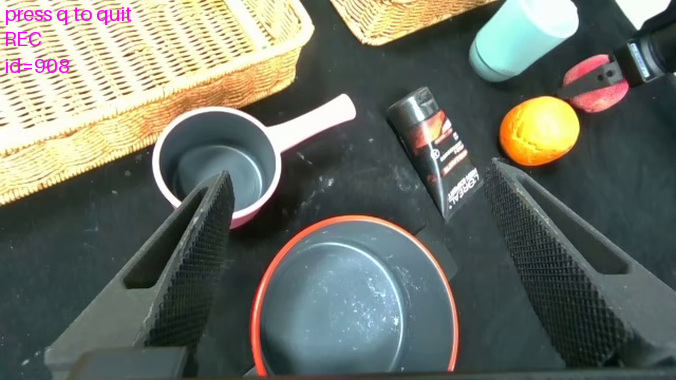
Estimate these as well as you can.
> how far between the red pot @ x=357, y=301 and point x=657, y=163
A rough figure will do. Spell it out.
twenty inches
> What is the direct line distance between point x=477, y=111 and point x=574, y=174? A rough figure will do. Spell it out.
six inches
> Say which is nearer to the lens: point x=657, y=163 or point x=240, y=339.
point x=240, y=339
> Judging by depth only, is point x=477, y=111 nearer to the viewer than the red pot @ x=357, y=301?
no
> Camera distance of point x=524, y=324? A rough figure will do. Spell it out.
thirteen inches
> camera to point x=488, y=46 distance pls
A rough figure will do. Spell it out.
sixteen inches
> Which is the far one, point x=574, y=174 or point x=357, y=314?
point x=574, y=174
